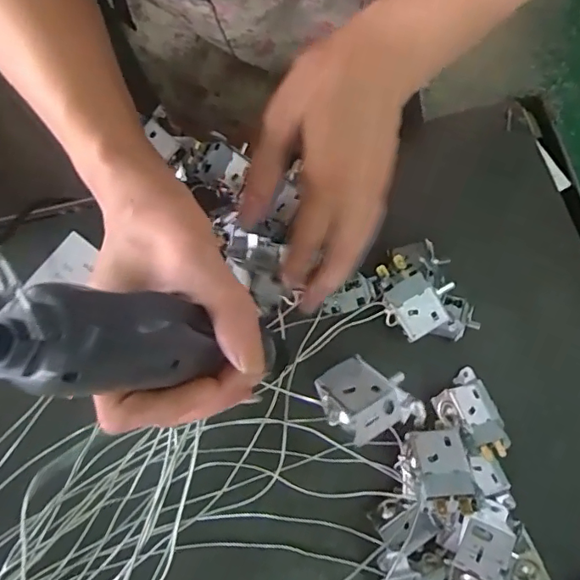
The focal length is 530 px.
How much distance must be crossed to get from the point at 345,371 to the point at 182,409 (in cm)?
11.9

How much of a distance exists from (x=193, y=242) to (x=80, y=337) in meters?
0.078

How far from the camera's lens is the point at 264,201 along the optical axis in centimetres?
28.5

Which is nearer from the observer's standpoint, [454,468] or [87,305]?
[87,305]

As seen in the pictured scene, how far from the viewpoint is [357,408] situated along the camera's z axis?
0.960 feet

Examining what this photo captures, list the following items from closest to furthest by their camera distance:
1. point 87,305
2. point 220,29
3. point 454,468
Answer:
1. point 87,305
2. point 454,468
3. point 220,29

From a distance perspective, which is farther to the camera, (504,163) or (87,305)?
(504,163)

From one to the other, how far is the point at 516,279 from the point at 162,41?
15.94 inches

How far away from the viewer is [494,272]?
1.562 ft

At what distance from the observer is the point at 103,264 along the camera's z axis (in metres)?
0.241

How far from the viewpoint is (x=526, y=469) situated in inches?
16.79

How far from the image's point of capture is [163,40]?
1.698 feet

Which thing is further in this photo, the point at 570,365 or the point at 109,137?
the point at 570,365

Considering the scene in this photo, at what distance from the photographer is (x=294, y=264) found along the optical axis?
0.310 m

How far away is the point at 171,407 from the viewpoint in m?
0.226

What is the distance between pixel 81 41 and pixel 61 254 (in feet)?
0.666

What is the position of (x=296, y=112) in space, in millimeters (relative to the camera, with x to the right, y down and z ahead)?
(3, -93, 277)

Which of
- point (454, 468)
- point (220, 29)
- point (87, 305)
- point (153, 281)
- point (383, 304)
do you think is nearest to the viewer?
point (87, 305)

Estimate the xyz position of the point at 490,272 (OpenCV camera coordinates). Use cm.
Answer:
(18.1, -1.6, 47.7)

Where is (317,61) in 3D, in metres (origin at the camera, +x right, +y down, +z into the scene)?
(0.015, -0.122, 0.281)

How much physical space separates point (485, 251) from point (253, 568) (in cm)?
33.2

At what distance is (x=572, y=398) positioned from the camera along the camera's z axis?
0.430 metres
